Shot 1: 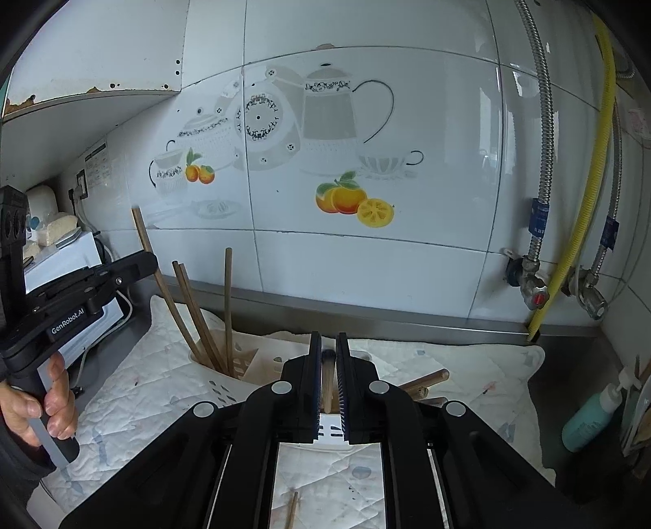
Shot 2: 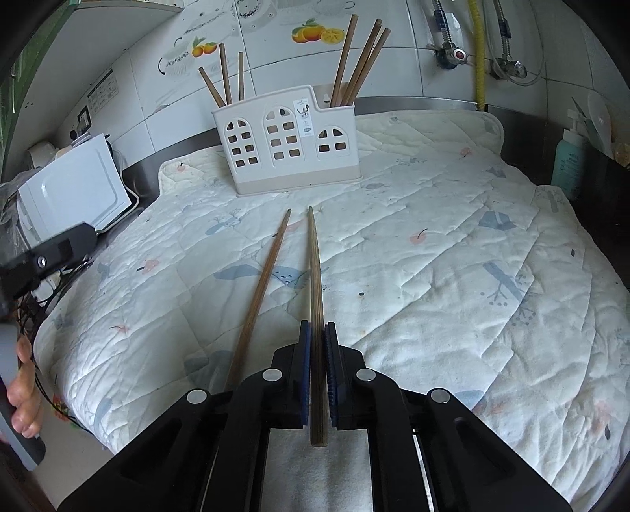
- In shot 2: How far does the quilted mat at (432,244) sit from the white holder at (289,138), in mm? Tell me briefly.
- Looks like 223 millimeters.
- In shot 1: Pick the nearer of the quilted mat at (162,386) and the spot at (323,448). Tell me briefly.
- The spot at (323,448) is nearer.
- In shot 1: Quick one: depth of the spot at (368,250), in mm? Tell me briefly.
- It's 328 millimeters away.
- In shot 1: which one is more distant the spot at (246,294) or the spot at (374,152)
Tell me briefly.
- The more distant is the spot at (246,294).
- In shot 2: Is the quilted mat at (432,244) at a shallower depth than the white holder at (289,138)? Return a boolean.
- True
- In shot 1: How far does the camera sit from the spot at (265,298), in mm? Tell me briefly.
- That's 402 millimeters.
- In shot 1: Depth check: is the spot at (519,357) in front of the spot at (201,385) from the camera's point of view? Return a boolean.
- True
